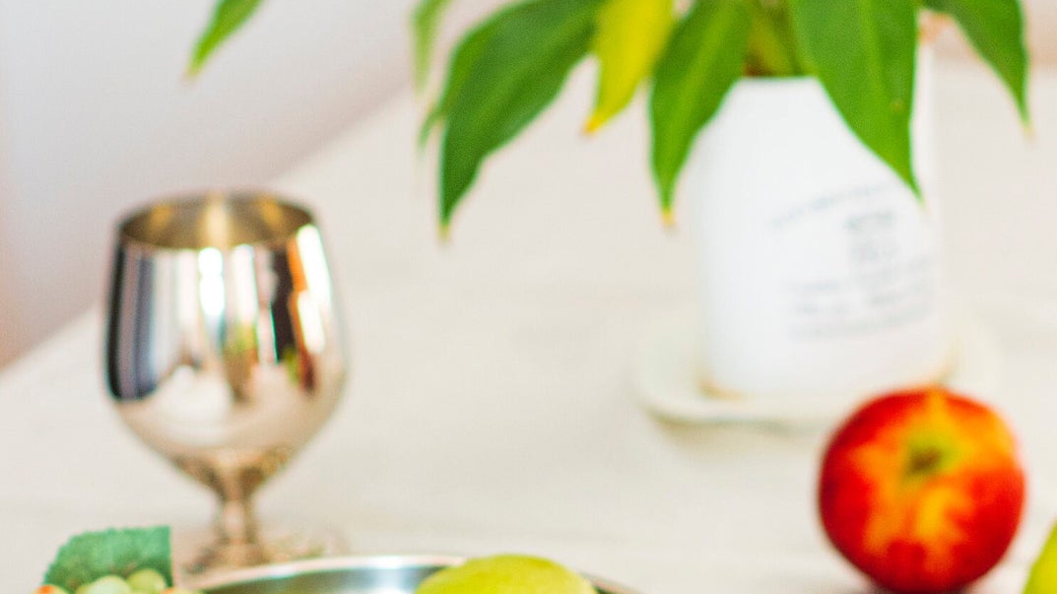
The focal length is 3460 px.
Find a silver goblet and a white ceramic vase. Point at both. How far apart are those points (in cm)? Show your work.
Silver goblet: pixel (225, 352), depth ~ 128.6 cm
White ceramic vase: pixel (812, 251), depth ~ 138.9 cm
Gap in the image plane ~ 22.5 cm
Depth gap = 138.9 - 128.6 = 10.3 cm
Total distance = sqrt(gap in the image plane**2 + depth gap**2) = sqrt(22.5**2 + 10.3**2) = 24.7 cm
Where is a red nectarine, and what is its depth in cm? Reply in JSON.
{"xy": [922, 491], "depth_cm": 124.4}
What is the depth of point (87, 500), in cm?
137.6
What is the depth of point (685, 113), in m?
1.339
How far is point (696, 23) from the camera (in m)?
1.354
